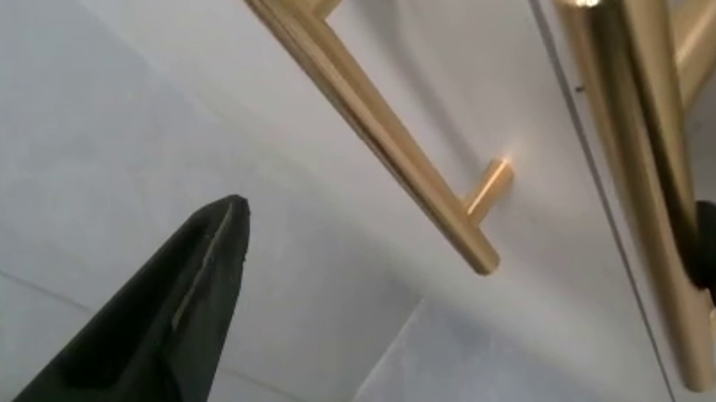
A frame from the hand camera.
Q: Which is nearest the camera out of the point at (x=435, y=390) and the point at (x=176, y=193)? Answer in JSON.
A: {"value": "point at (x=176, y=193)"}
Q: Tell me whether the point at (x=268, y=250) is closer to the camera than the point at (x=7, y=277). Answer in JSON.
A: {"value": false}
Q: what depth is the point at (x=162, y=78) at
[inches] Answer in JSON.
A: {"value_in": 21.6}
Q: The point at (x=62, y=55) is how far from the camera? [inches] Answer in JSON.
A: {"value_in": 19.6}
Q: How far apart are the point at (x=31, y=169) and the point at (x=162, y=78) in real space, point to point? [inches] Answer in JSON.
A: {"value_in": 5.2}
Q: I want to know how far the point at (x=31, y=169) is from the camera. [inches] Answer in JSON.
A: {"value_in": 20.4}
